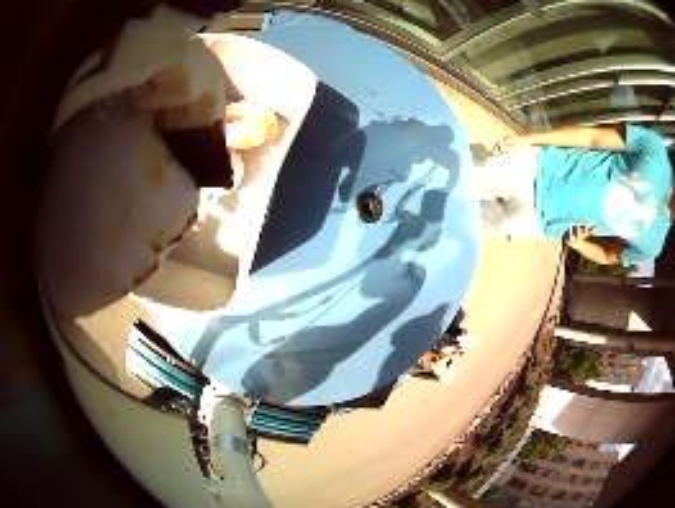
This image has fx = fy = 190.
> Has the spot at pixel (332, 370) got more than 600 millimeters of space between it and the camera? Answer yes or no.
No
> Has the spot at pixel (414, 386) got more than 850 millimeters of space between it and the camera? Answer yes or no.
Yes
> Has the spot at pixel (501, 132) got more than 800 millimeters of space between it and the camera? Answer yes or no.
Yes
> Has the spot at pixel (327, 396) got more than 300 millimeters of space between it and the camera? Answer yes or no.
Yes
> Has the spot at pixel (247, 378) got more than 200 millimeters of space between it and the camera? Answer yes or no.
Yes
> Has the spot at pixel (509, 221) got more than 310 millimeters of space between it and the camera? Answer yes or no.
Yes
